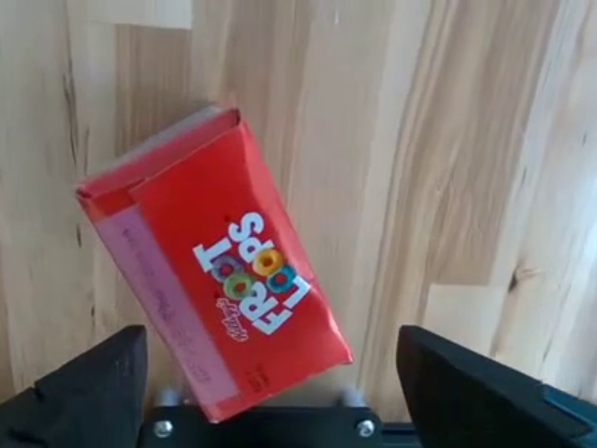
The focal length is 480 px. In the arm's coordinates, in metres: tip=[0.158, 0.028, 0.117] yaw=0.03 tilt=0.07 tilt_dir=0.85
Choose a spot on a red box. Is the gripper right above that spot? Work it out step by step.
Red box: pixel (214, 265)
Going straight down, the gripper lands at: (275, 330)
Offset right in the image ≈ -0.015 m
Offset up in the image ≈ 0.016 m
Image right, in the arm's axes = (cos(yaw), sin(yaw)) = (cos(0.03), sin(0.03)) = (1.000, 0.030)
Image up, in the arm's axes = (-sin(yaw), cos(yaw)) = (-0.030, 1.000)
Move = offset right × image right + offset up × image up = -0.015 × (1.000, 0.030) + 0.016 × (-0.030, 1.000) = (-0.015, 0.016) m
New position = tip + move = (0.158, 0.028) + (-0.015, 0.016) = (0.143, 0.044) m
Length of the move = √((-0.015)² + 0.016²) = 0.022 m
Lined up (within 0.02 m)? 0.022 ≥ 0.02, so no
